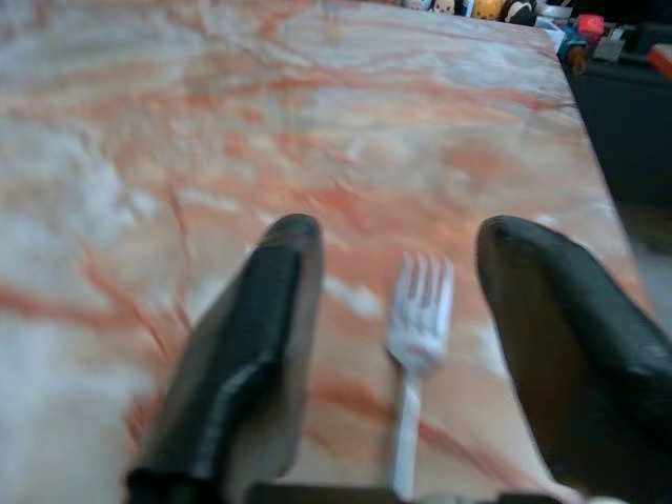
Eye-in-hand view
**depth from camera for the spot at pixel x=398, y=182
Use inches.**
10.9 in

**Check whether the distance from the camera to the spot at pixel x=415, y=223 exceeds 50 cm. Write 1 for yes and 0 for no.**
0

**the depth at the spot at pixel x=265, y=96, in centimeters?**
37.6 cm

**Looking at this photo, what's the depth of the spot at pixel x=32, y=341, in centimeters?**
16.7 cm

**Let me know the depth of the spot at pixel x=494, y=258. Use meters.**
0.095 m

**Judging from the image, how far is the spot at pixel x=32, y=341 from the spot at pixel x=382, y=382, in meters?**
0.137 m

